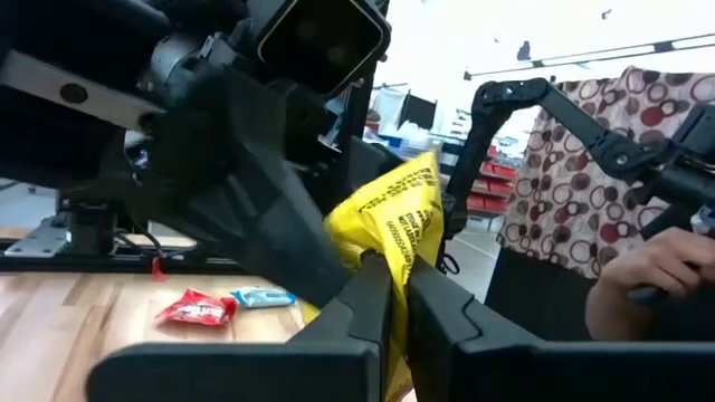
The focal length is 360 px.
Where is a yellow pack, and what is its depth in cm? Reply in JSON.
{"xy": [388, 221], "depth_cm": 9.8}
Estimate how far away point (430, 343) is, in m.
0.070
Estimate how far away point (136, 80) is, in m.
0.118
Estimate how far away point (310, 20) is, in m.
0.145
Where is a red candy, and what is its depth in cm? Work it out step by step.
Position in the image: (199, 308)
Edges: (169, 306), (236, 309)
Apparent size = sqrt((236 - 169)^2 + (309 - 306)^2) = 67 px
True size: about 7.8 cm
Distance = focal length * true size / apparent size = 360 * 7.8 / 67 = 41.9 cm
